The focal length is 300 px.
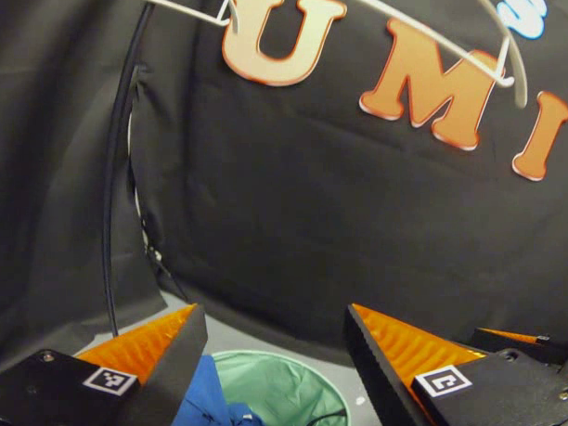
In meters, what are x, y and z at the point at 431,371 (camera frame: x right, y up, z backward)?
(0.049, -0.064, -0.079)

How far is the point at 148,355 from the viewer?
3.66 inches

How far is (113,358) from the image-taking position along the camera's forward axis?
0.086 m

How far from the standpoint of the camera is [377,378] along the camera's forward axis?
0.091 m

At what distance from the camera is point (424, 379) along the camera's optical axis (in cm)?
7.3

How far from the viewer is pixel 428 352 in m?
0.094

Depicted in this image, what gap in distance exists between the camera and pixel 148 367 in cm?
8.5

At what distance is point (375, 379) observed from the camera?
0.304 ft

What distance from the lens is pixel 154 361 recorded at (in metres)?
0.090

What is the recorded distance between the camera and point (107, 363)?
0.268ft
